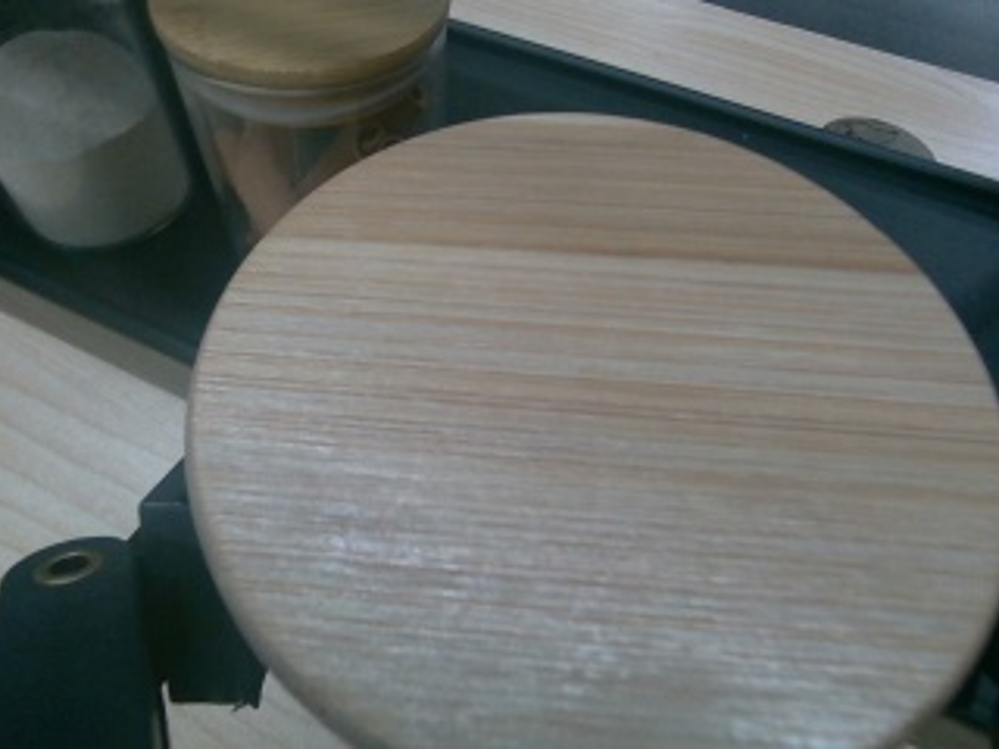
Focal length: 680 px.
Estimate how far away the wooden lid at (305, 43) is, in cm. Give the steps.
Actual size ≈ 5.4 cm
Edges: (167, 43), (426, 43)
Size in the image = 426 - 167 = 259 px
Depth = focal length * actual size / size in the image = 680 * 5.4 / 259 = 14.2 cm
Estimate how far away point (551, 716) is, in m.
0.043
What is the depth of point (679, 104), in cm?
27.7
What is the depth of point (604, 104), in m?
0.279
